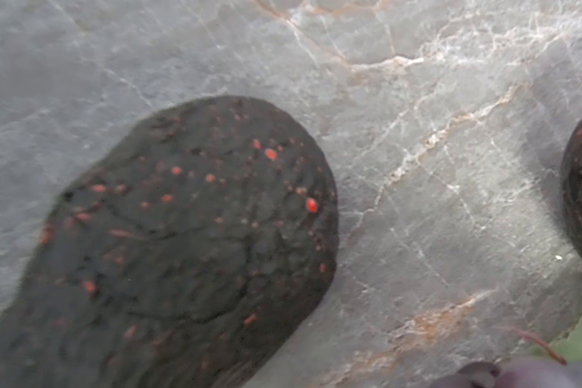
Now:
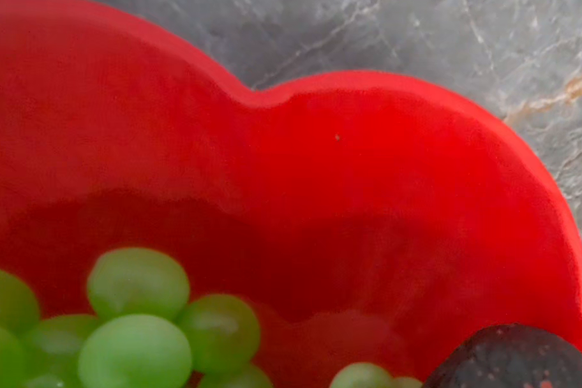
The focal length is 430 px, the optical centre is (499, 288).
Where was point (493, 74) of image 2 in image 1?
out of view
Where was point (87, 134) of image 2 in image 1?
out of view
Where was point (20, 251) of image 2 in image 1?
out of view
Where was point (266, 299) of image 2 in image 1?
out of view
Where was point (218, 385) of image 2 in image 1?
out of view
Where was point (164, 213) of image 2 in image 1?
out of view
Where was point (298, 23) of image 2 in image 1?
out of view
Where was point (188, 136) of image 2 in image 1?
out of view
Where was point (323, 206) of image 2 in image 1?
out of view
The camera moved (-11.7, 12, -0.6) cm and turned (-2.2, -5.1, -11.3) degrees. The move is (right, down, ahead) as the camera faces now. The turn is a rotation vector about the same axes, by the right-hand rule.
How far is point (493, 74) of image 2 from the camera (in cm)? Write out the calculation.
In image 1: out of view, so can't triangulate
Depth by eye ≈ 14.5 cm
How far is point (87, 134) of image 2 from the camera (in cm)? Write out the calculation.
In image 1: out of view, so can't triangulate
Depth by eye ≈ 9.5 cm
